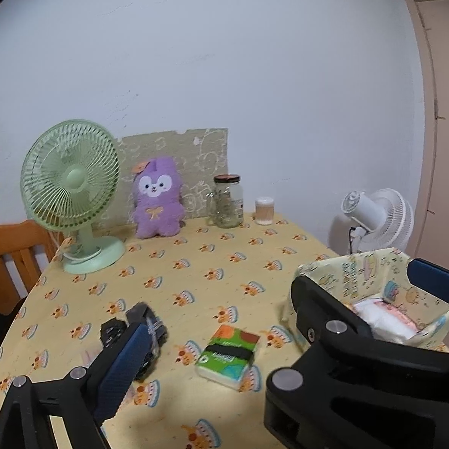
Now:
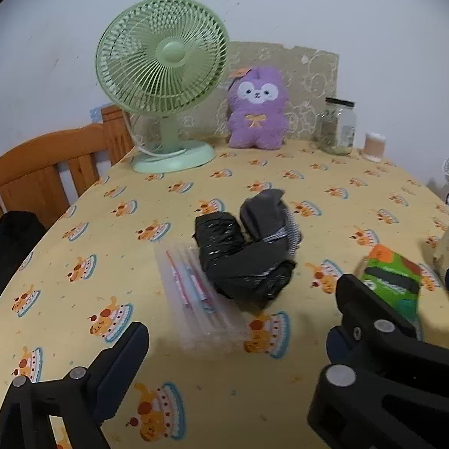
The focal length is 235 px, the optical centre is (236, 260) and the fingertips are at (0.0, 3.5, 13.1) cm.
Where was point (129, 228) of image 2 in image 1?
[65, 329]
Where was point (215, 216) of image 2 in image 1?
[112, 323]
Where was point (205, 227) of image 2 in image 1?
[105, 333]
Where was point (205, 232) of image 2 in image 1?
[105, 337]
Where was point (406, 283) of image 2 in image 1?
[237, 352]
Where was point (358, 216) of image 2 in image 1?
[226, 295]
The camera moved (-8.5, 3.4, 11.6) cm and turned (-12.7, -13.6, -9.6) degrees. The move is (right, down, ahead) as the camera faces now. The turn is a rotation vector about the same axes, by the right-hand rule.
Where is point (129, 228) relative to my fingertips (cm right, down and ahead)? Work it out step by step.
Match in image 1: (65, 329)
Lens distortion: too large to triangulate
Estimated depth ≈ 25.3 cm
Right of the camera ≈ -12.5 cm
Down from the camera ≈ -3.6 cm
Offset = (right, down, depth) - fingertips = (-12.5, -3.6, 25.3) - (0.0, 3.5, 13.1) = (-12.5, -7.1, 12.2) cm
If I closed now, would that point be between the fingertips? no
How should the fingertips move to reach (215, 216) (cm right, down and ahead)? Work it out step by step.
Match in image 1: (112, 323)
Lens distortion: too large to triangulate
Estimated depth ≈ 19.7 cm
Right of the camera = (x - centre x) · depth / focal length = (215 - 236) · 19.7 / 235 = -1.8 cm
Down from the camera = (y - centre y) · depth / focal length = (216 - 260) · 19.7 / 235 = -3.7 cm
Offset = (right, down, depth) - fingertips = (-1.8, -3.7, 19.7) - (0.0, 3.5, 13.1) = (-1.8, -7.2, 6.6) cm
If I closed now, would that point be between the fingertips? no
